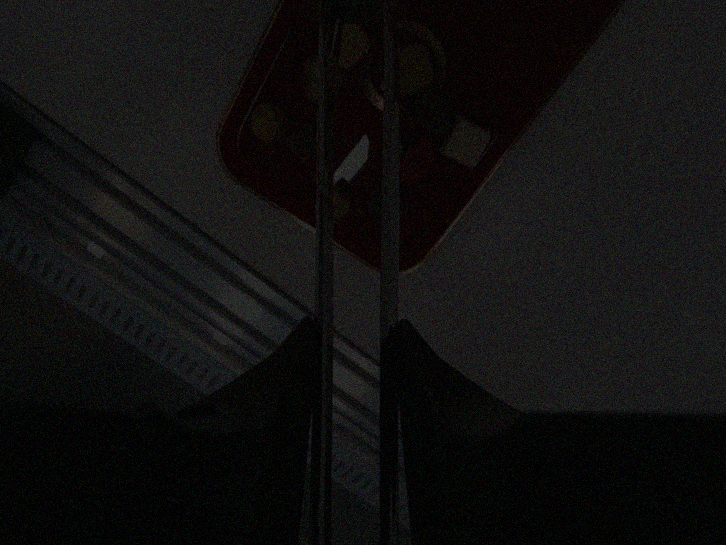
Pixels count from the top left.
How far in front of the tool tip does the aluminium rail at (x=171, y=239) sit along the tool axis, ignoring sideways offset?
15.9 centimeters
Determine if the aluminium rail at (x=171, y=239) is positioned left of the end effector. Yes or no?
Yes
